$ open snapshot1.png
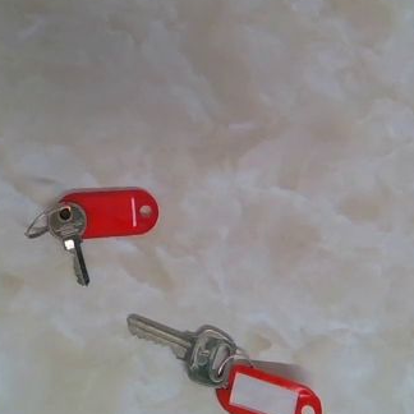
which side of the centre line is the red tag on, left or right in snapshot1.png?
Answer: Left.
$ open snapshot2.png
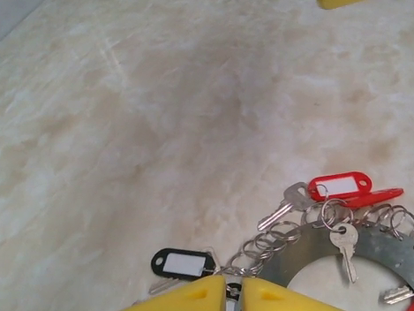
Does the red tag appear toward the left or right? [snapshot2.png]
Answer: Right.
